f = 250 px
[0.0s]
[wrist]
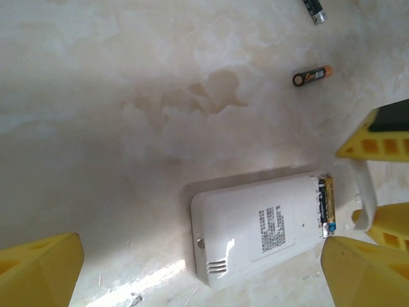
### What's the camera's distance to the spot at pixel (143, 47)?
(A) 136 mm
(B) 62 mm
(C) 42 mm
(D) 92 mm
A

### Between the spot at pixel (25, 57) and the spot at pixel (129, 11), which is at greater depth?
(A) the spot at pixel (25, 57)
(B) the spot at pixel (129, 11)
B

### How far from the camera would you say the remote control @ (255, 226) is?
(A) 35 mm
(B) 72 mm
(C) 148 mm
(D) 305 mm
C

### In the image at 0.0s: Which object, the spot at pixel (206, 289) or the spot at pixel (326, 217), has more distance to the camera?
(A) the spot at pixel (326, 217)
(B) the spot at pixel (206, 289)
A

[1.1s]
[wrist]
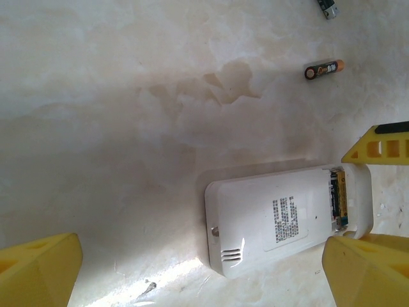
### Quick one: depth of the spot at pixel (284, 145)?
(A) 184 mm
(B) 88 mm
A

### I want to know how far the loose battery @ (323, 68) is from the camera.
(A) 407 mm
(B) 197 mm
B

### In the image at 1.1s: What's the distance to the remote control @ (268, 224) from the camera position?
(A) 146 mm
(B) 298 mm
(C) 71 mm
A

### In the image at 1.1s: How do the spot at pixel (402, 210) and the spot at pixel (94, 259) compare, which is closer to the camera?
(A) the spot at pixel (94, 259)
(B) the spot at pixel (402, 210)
A

